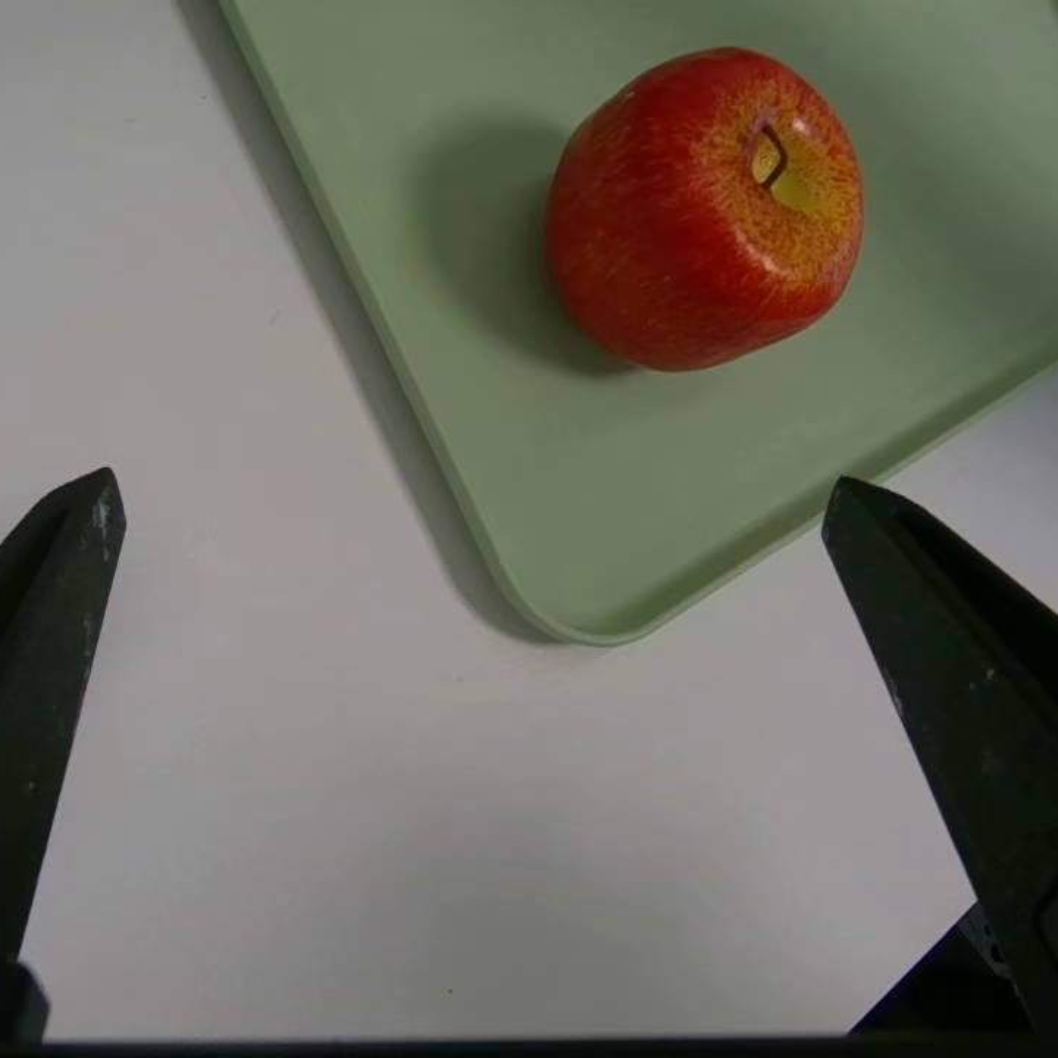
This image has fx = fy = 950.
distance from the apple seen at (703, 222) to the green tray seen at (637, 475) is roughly 3.2 inches
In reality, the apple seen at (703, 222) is 3.2 inches wide.
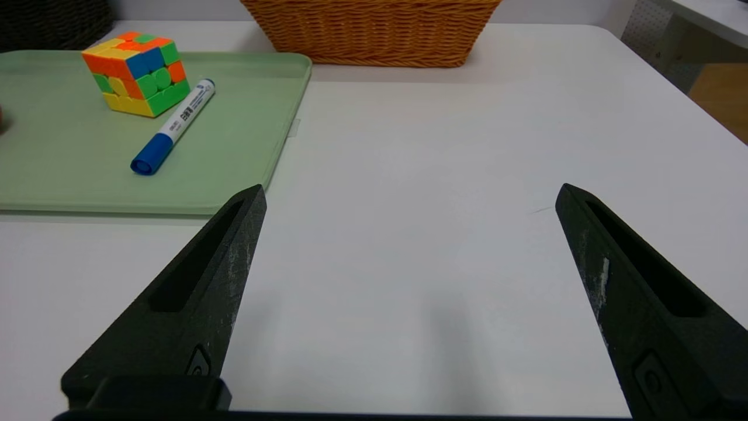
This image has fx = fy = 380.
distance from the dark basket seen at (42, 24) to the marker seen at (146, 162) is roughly 12.3 inches
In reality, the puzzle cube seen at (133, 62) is 3.0 inches wide.
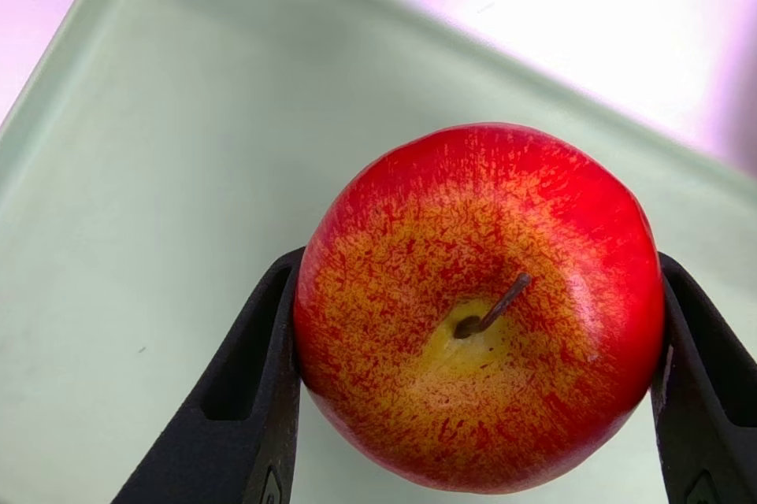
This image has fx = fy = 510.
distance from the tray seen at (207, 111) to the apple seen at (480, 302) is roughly 7.5 inches
